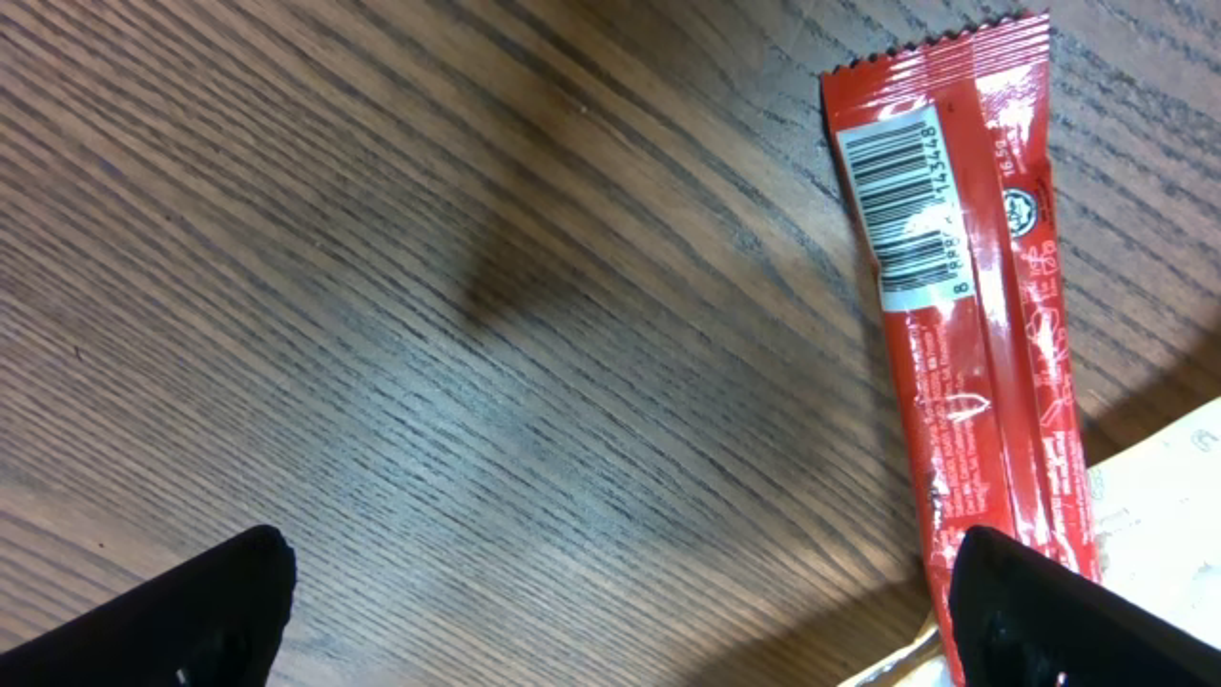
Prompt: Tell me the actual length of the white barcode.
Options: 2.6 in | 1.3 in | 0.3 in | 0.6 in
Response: 1.3 in

